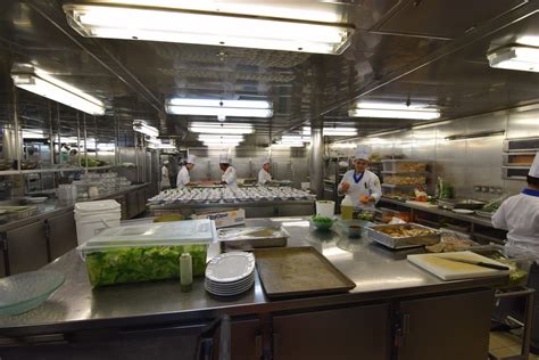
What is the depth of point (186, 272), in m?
1.228
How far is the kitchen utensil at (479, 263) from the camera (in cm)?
148.9
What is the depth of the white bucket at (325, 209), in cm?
238.3
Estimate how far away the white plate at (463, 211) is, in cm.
395.8
